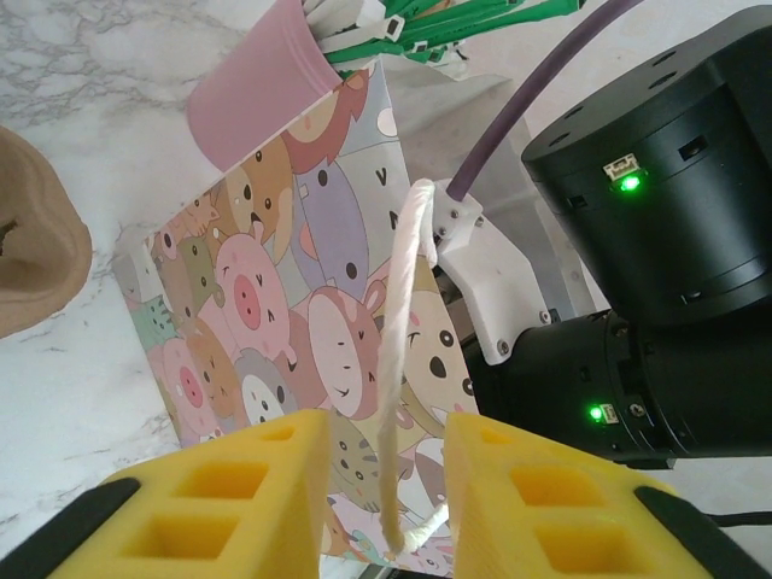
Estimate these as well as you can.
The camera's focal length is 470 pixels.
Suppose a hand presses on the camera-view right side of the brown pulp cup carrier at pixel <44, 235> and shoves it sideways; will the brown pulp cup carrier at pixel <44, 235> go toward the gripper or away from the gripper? away from the gripper
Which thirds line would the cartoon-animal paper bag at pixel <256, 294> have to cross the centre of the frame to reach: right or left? right
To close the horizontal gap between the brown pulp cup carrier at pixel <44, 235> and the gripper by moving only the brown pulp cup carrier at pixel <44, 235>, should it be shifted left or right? right
